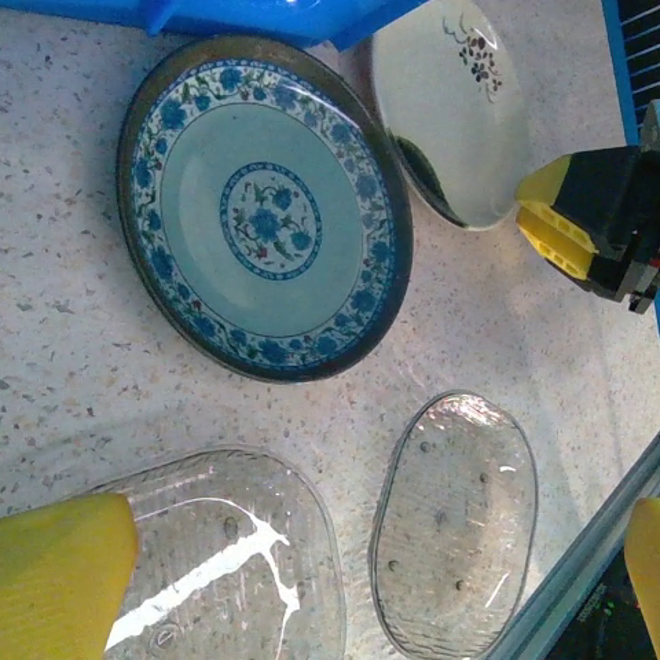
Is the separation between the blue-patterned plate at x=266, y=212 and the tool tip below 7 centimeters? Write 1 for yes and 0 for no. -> 0
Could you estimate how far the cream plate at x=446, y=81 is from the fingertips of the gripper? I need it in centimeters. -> 32.0 centimeters
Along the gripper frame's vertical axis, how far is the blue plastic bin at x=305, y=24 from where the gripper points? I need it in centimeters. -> up 8.6 centimeters
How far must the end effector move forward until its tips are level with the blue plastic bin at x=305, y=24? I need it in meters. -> 0.203 meters
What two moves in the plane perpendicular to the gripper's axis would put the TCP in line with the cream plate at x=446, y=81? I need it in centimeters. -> right 4.1 centimeters / up 5.9 centimeters
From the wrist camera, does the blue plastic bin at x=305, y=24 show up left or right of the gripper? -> left
